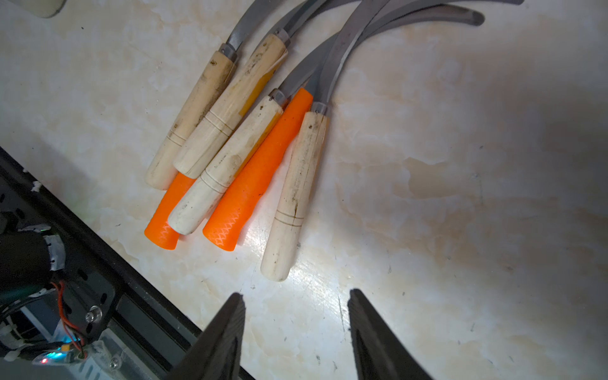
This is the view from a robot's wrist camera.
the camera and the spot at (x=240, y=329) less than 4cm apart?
no

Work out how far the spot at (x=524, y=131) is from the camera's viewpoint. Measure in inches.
Roughly 6.1in.

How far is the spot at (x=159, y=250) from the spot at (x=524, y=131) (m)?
roughly 0.326m

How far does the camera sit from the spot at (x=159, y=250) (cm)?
Roughly 21.7cm.

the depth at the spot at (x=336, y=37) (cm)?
Somewhere near 18.0cm.

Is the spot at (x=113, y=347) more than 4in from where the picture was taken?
yes

